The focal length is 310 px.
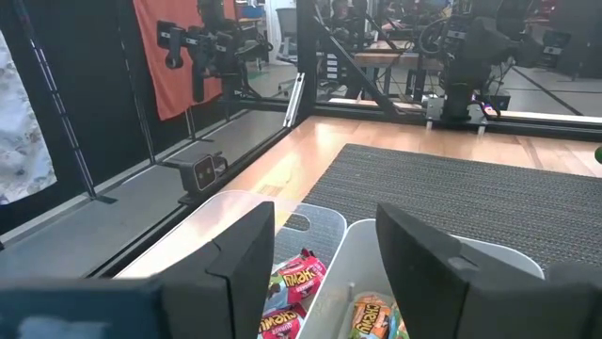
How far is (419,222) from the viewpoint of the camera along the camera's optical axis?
0.290 ft

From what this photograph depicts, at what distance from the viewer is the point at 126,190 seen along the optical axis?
2037 millimetres

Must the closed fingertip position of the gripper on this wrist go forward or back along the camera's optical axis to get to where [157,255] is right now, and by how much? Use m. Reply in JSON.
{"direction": "forward", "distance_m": 0.210}

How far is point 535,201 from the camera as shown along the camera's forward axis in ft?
1.395

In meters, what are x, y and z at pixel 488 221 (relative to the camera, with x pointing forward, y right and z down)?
(0.387, 0.241, 0.066)

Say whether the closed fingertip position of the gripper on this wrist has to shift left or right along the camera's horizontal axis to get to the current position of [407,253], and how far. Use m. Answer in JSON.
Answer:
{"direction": "right", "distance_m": 0.019}

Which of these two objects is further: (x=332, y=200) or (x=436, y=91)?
(x=436, y=91)

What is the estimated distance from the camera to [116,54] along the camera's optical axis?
1911 mm

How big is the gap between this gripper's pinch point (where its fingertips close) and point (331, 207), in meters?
0.319

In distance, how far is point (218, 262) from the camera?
65mm

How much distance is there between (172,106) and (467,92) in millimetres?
2246

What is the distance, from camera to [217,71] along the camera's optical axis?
0.879 metres

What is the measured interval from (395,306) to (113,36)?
2.235 meters

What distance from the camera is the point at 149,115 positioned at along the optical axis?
2.230 meters

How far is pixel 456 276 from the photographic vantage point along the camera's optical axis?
0.204 feet

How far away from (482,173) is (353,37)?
0.431 m

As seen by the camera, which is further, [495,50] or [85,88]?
[85,88]

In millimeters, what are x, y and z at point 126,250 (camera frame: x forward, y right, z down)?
(345, -196, 92)

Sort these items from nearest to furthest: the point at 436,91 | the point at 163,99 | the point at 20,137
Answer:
the point at 436,91 < the point at 20,137 < the point at 163,99

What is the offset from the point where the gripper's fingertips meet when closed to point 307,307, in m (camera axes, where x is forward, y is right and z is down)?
(0.147, -0.004, 0.097)

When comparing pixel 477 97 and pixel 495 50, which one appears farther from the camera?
pixel 477 97

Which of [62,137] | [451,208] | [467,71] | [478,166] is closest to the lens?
[451,208]

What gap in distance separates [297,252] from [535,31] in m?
0.513

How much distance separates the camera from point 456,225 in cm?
38.1

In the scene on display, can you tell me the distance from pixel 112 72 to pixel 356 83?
1.800 meters

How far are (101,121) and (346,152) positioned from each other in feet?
6.184

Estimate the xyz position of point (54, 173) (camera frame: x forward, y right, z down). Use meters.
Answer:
(1.662, -1.344, 0.022)
